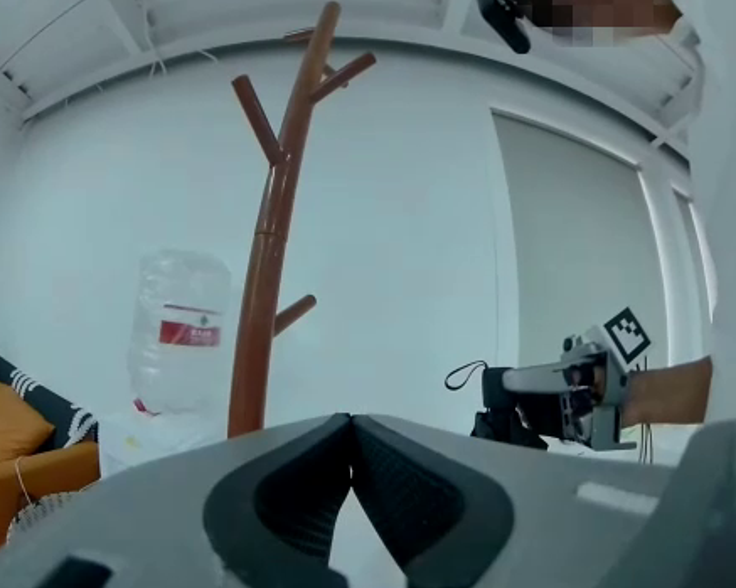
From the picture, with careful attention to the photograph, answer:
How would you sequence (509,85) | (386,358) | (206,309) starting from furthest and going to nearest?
(509,85)
(386,358)
(206,309)

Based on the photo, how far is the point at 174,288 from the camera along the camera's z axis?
1.822 feet

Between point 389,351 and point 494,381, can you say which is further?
point 389,351

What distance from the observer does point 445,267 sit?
939mm

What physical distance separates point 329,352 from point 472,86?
5.340ft

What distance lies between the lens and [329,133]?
1024 mm

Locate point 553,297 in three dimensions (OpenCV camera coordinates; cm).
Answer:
(84.4, 1.7, 103.3)

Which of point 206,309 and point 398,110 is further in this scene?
point 398,110

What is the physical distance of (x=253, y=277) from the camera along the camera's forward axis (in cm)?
20.7

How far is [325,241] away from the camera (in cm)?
91.5

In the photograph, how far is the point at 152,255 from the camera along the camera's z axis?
1.818ft

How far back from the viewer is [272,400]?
78.1 cm

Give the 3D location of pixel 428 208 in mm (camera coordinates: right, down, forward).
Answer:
(246, -344, 984)

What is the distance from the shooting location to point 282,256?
224 millimetres

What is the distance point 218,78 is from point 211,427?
1.803m

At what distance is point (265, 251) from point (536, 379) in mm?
298

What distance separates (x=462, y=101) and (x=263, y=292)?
1524 millimetres

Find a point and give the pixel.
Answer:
[352, 423]
